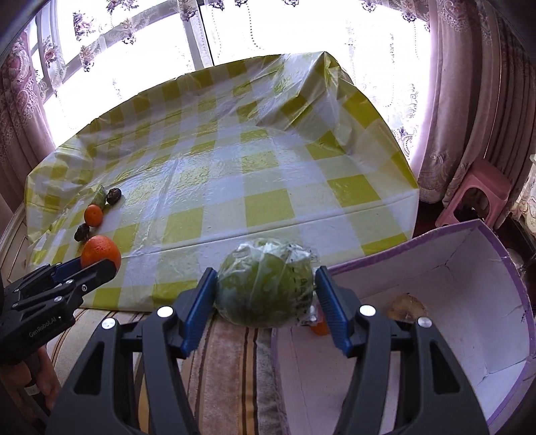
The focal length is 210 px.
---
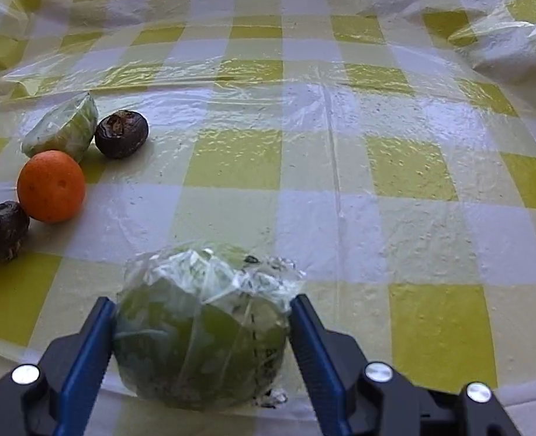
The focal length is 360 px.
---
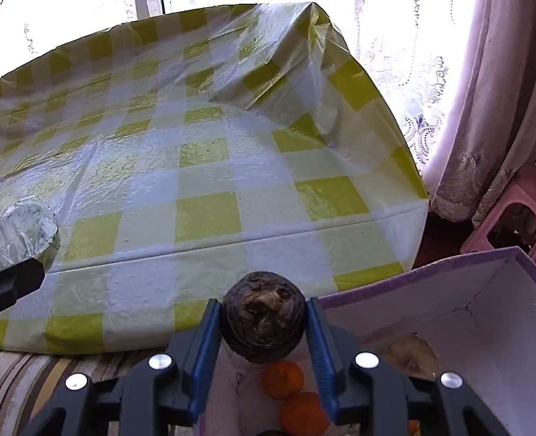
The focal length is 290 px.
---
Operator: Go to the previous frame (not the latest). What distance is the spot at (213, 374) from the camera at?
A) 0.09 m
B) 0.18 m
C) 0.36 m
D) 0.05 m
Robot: A
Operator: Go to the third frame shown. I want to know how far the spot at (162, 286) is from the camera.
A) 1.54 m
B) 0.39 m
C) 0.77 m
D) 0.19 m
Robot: D
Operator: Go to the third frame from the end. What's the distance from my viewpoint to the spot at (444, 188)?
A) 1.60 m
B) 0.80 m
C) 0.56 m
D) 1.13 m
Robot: B
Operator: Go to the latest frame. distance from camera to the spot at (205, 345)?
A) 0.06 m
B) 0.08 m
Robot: B
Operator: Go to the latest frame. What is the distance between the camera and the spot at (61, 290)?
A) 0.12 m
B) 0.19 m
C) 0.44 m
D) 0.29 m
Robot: B
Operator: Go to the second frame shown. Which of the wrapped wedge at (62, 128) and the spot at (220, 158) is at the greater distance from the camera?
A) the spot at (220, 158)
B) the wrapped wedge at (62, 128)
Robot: A
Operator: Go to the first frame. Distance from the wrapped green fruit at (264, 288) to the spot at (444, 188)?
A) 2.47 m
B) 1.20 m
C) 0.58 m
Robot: B
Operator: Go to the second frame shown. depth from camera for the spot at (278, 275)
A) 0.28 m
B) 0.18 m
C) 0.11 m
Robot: C
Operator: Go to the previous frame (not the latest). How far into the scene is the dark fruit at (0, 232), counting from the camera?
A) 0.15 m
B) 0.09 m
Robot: A
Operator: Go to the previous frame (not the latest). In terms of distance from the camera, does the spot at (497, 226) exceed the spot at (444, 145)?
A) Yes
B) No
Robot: B
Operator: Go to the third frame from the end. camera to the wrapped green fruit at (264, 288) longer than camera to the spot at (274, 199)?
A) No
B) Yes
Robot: A
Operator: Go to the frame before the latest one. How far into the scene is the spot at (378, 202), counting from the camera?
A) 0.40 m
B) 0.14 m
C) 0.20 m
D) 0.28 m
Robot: C
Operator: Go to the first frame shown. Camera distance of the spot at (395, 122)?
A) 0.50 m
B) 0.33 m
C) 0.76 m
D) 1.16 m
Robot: C
